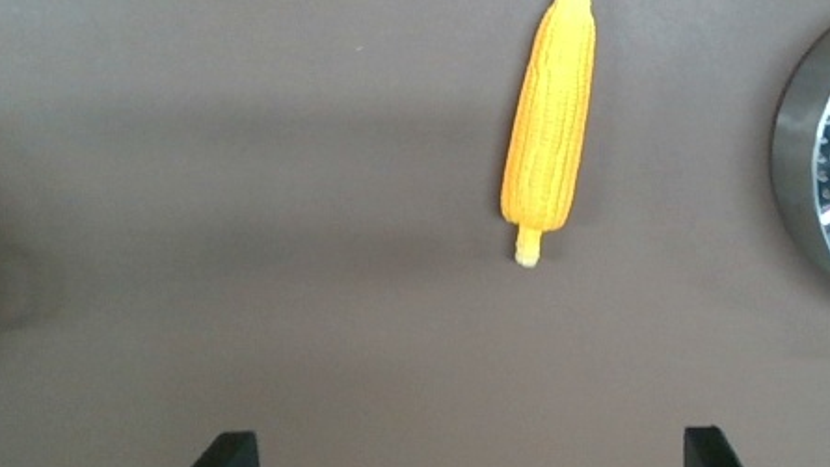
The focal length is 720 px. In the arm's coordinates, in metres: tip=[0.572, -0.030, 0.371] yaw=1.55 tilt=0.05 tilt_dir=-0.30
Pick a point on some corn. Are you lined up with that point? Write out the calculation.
Corn: at (557, 90)
Spot straight below the gripper: (508, 183)
Gap right in the picture ≈ 0.034 m
Gap up in the picture ≈ 0.064 m
Picture right, in the arm's axes = (cos(yaw), sin(yaw)) = (cos(1.55), sin(1.55)) = (0.021, 1.000)
Picture up, in the arm's axes = (-sin(yaw), cos(yaw)) = (-1.000, 0.021)
Move = gap right × picture right + gap up × picture up = 0.034 × (0.021, 1.000) + 0.064 × (-1.000, 0.021) = (-0.063, 0.035) m
Target = tip + move = (0.572, -0.030) + (-0.063, 0.035) = (0.509, 0.005) m
Length of the move = √((-0.063)² + 0.035²) = 0.072 m
Lined up (within 0.02 m)? 0.072 ≥ 0.02, so no
